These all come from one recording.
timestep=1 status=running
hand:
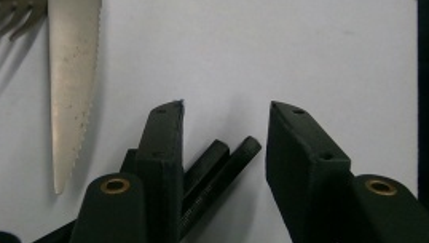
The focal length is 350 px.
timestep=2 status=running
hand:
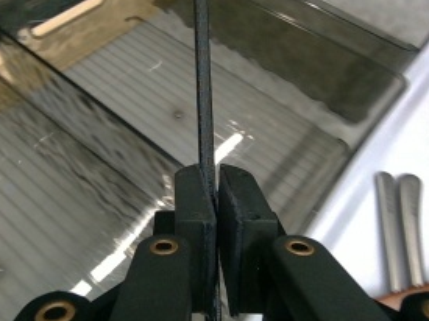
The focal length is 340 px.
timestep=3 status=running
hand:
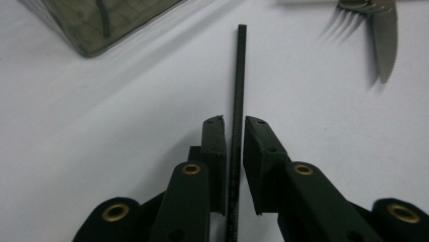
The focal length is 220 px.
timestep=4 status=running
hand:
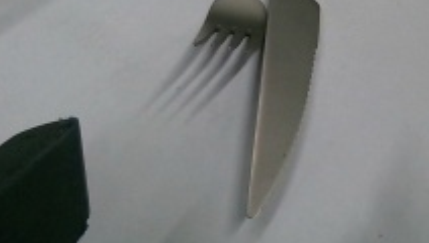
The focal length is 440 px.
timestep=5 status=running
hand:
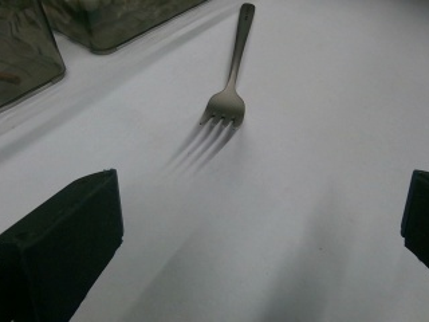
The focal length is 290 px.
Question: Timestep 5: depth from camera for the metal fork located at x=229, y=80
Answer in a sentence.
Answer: In camera coordinates, the metal fork located at x=229, y=80 has a depth of 19.8 centimetres.

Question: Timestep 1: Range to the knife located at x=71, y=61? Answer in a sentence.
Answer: Along the camera's viewing axis, the knife located at x=71, y=61 is 12.0 centimetres out.

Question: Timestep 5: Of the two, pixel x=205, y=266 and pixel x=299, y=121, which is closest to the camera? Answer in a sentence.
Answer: Between pixel x=299, y=121 and pixel x=205, y=266, the nearer to the camera turns out to be pixel x=205, y=266.

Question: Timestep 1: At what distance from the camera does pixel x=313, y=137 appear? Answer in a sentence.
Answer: The camera is separated from pixel x=313, y=137 by 8.1 centimetres.

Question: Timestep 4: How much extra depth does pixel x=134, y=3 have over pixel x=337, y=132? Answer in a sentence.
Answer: Taking pixel x=337, y=132 as the reference, pixel x=134, y=3 is farther away by 3.3 centimetres.

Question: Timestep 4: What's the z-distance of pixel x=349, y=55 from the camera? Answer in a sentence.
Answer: The estimated depth of pixel x=349, y=55 from the camera is 16.7 centimetres.

